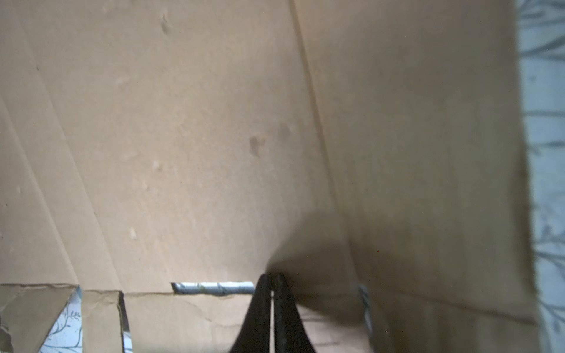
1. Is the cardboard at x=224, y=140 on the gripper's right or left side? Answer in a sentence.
With respect to the fingers, the cardboard at x=224, y=140 is located on the left.
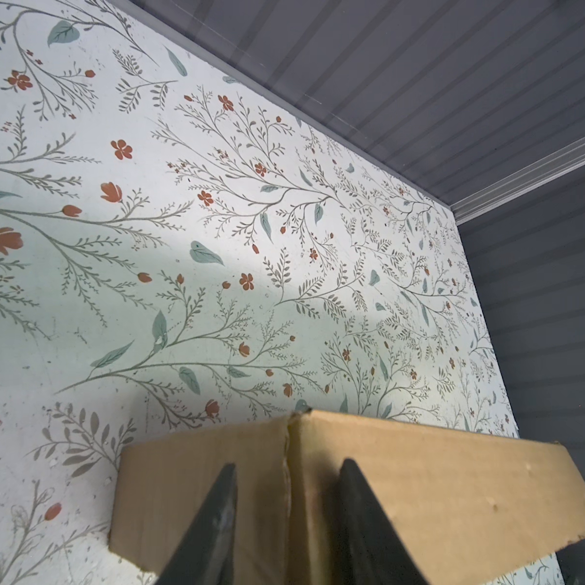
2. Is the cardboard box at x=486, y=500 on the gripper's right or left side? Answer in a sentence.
With respect to the fingers, the cardboard box at x=486, y=500 is located on the right.
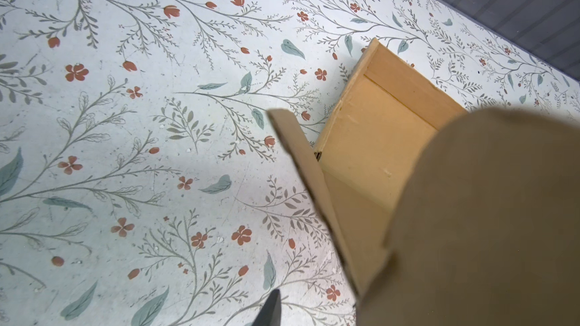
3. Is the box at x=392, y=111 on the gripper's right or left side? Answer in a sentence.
With respect to the fingers, the box at x=392, y=111 is located on the right.
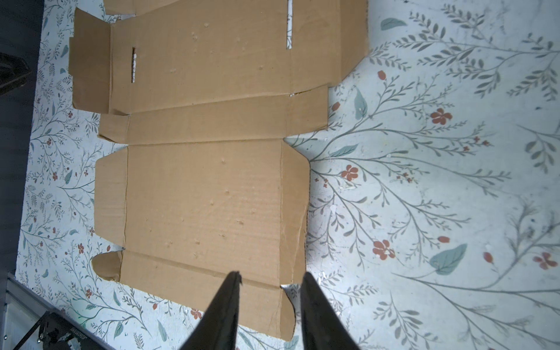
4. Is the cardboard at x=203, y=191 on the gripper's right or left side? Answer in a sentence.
With respect to the fingers, the cardboard at x=203, y=191 is located on the left.
